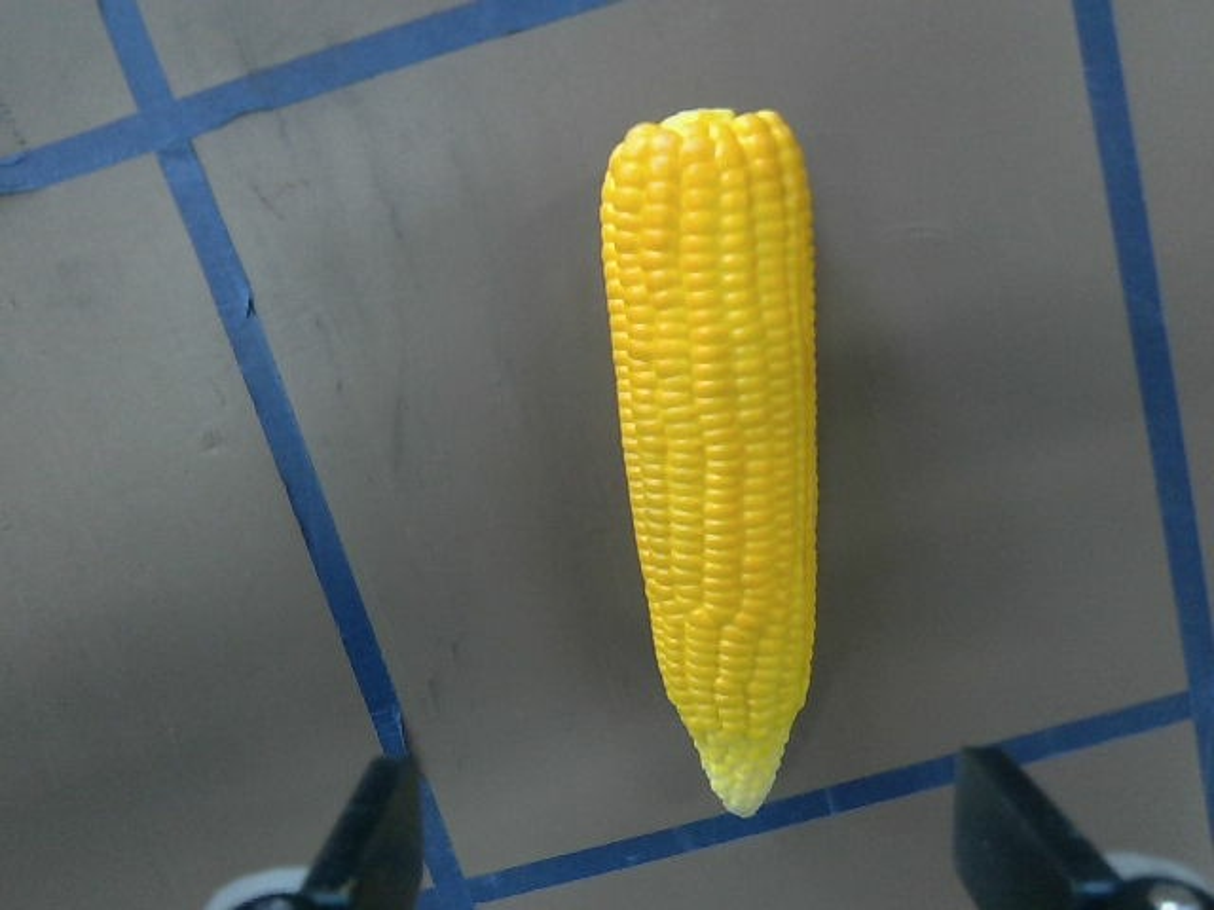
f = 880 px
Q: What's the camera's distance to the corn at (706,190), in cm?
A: 18.8cm
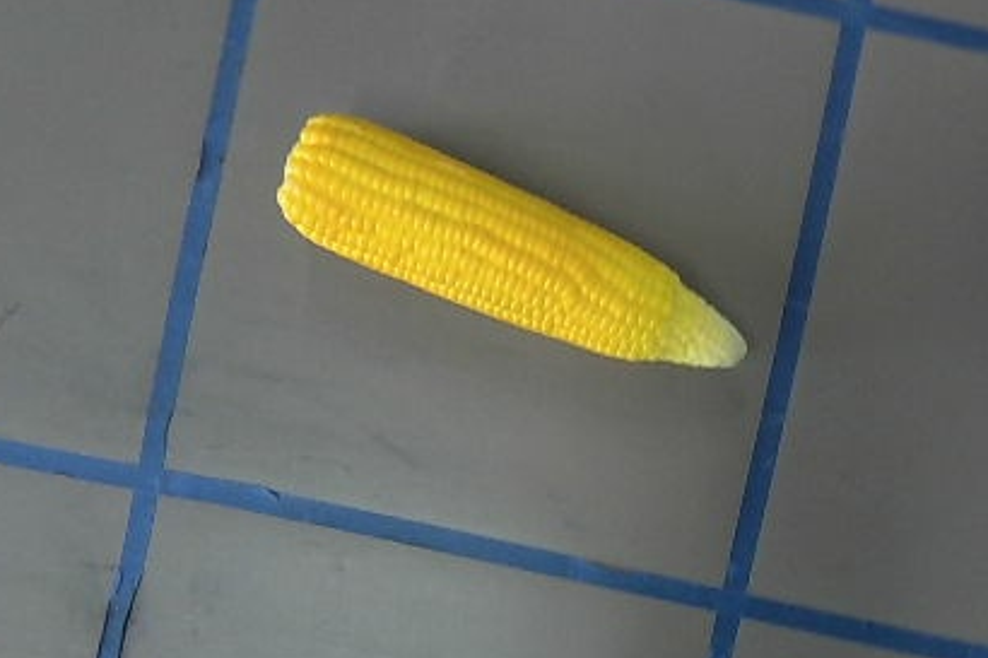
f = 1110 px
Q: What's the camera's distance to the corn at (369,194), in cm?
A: 39.8cm
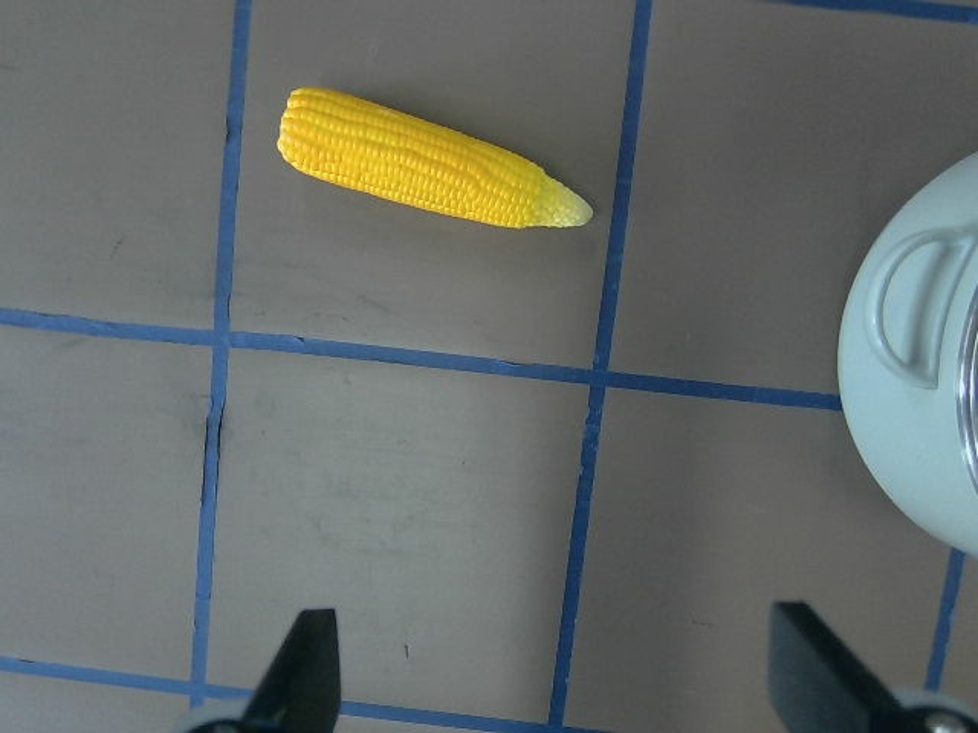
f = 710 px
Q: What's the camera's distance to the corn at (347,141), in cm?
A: 38.6cm
